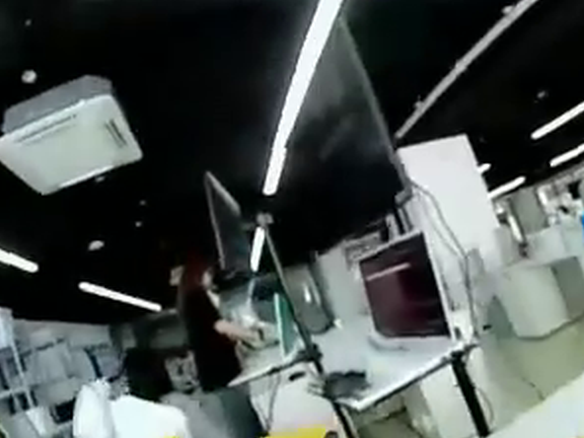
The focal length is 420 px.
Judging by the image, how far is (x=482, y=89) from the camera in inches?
153.22

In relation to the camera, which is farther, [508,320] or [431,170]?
[431,170]

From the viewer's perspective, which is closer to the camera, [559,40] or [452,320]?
[452,320]

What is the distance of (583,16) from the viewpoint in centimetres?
264.8

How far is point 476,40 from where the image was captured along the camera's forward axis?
3.05m

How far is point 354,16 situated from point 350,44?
2302mm

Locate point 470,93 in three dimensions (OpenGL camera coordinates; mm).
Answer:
(1798, 1362, -3974)

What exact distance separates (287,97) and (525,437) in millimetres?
3005

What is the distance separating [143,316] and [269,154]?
2.71m

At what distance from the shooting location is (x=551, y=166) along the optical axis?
4.54m

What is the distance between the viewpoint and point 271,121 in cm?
355.8

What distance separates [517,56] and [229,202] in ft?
10.36

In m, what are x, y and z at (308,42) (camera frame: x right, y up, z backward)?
(0.037, 1.074, -2.425)

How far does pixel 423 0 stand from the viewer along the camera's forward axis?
2.57 meters

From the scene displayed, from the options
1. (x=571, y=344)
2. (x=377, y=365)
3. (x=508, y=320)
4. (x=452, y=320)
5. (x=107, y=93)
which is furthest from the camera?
(x=508, y=320)

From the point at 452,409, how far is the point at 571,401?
1588 millimetres

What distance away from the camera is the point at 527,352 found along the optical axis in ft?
9.78

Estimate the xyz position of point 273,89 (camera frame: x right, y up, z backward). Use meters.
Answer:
(-0.192, 0.982, -3.143)

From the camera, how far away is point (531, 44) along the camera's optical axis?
121.83 inches

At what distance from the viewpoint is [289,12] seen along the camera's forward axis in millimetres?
2404

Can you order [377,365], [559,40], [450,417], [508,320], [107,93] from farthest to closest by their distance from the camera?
[508,320] > [559,40] > [107,93] > [450,417] > [377,365]

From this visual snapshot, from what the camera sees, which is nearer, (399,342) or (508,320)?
(399,342)

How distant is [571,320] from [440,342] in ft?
11.04
